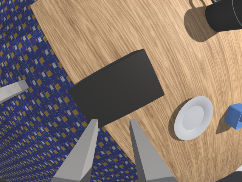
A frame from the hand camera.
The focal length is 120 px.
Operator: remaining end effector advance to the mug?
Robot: ~9.3cm
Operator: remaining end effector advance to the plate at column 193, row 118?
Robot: ~17.3cm
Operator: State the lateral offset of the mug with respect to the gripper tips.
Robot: Right 27.5cm
